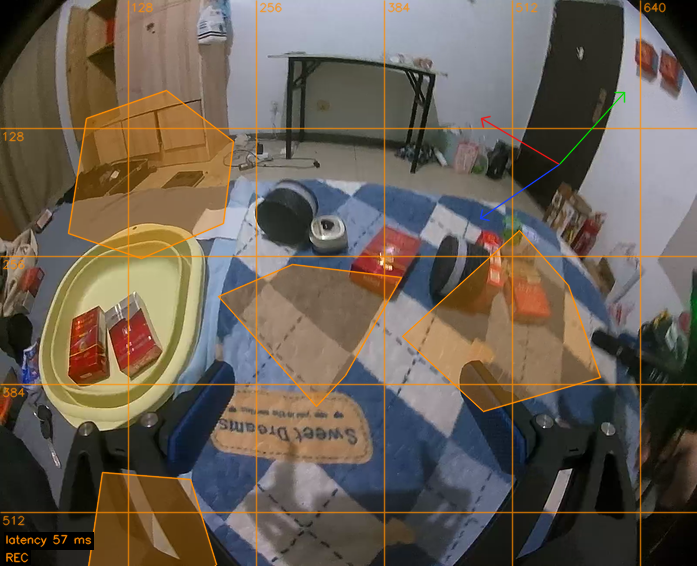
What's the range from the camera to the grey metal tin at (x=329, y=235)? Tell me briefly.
About 31.4 cm from the camera.
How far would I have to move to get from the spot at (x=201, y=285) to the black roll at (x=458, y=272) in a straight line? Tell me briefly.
That's roughly 26.9 cm.
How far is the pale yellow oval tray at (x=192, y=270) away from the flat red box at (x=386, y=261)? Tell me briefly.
Close to 21.8 cm.
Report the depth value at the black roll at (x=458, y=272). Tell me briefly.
Close to 25.7 cm.
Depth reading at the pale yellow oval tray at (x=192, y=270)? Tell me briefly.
Depth: 26.3 cm.
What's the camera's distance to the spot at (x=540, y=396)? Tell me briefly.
It's 21.4 cm away.
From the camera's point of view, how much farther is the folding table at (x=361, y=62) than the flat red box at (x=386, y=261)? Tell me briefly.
Depth difference is 86.0 cm.
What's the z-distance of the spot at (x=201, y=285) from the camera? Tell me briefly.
Close to 26.1 cm.
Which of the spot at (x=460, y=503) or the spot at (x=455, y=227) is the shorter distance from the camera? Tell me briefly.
The spot at (x=460, y=503) is nearer the lens.
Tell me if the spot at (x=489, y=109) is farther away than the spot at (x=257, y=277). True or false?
true
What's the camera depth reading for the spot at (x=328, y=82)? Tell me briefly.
Depth: 153.8 cm.
